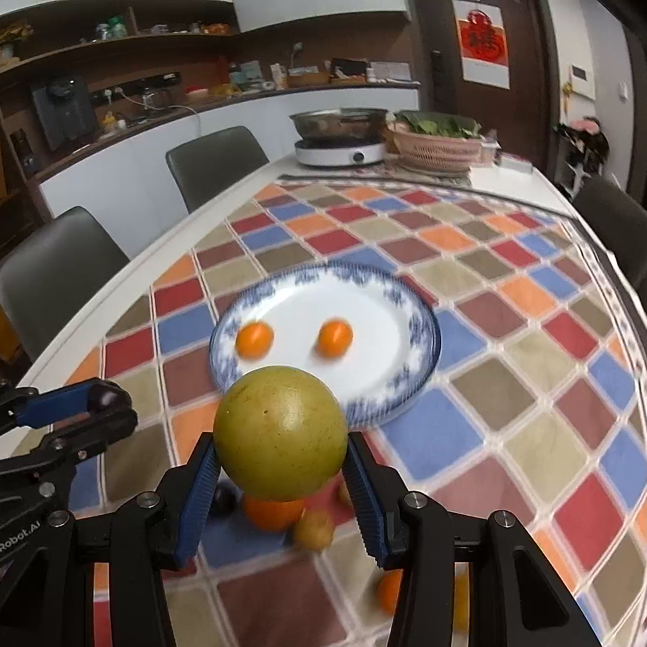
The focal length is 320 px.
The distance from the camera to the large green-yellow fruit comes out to 9.6 cm.
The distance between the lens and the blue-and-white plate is 26.6 cm.
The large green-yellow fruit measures 4.6 cm across.
